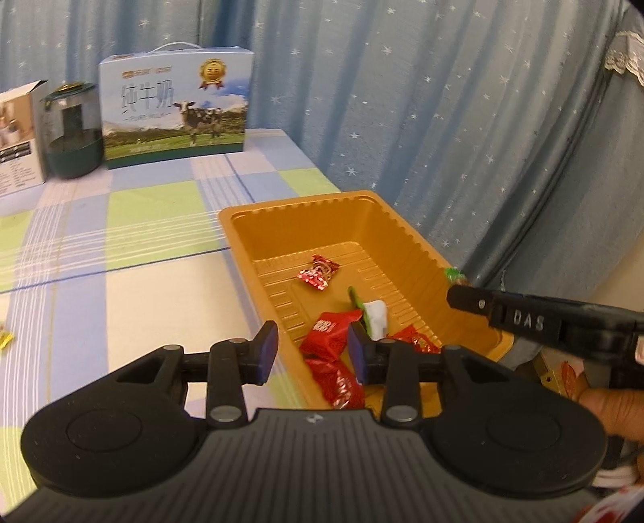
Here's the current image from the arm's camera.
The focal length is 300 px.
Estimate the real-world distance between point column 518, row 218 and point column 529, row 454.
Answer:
128.0 centimeters.
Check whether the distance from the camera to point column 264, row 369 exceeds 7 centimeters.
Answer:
Yes.
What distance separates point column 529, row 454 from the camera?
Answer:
3.8 centimeters.
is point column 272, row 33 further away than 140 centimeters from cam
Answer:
No.
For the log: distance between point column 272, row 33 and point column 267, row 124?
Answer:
24.4 centimeters.
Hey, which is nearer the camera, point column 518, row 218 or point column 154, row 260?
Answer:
Point column 154, row 260.
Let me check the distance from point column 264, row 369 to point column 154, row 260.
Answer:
28.6 centimeters.
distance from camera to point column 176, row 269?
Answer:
32.3 centimeters.
